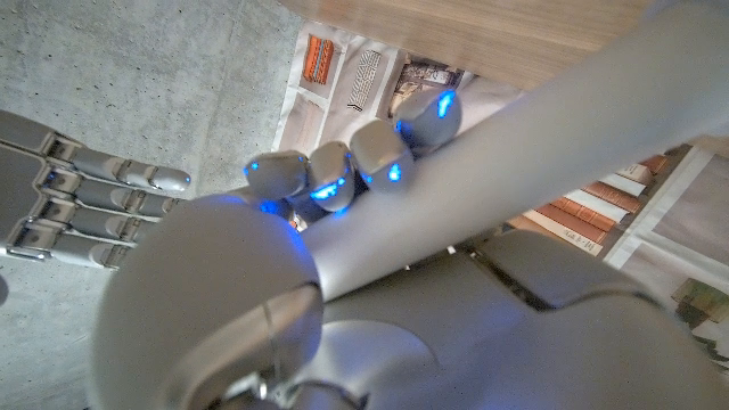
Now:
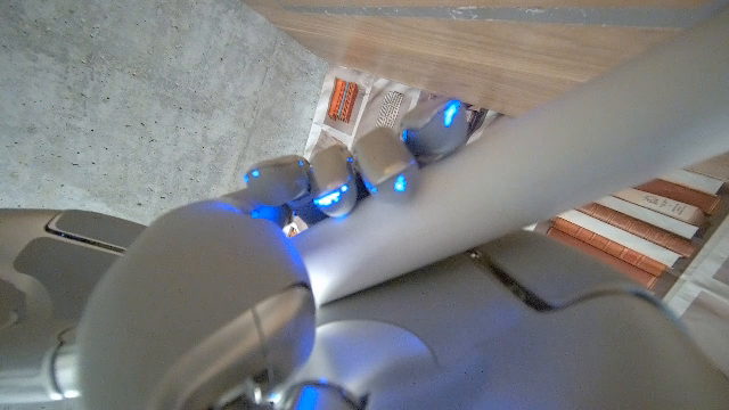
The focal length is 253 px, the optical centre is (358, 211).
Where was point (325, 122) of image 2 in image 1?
[300, 84]
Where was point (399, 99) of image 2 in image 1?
[376, 59]
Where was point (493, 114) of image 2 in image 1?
[469, 75]
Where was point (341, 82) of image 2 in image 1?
[315, 40]
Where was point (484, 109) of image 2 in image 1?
[460, 70]
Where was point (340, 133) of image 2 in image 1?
[316, 97]
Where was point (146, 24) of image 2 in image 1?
out of view
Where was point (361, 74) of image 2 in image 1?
[337, 31]
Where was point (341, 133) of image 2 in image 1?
[317, 97]
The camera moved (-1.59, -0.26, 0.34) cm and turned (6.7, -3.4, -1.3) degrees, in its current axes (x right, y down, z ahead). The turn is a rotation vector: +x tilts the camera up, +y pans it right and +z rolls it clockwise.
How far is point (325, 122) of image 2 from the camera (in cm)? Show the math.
Match in image 1: (300, 84)
Lens distortion: small, but non-square pixels can throw off triangulation
Depth by eye ≈ 86.4 cm
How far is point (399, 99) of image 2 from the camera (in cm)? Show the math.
Match in image 1: (376, 59)
Lens distortion: small, but non-square pixels can throw off triangulation
Depth by eye ≈ 64.8 cm
